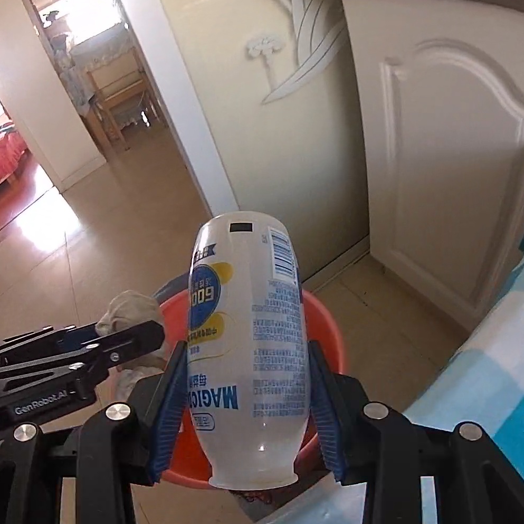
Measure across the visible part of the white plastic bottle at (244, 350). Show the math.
Actual size ≈ 3.6 cm
Edges: (188, 350), (306, 350)
Apparent size = 306 − 188 = 118 px
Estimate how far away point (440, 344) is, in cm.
69.7
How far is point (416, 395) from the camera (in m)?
0.64
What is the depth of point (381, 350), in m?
0.74
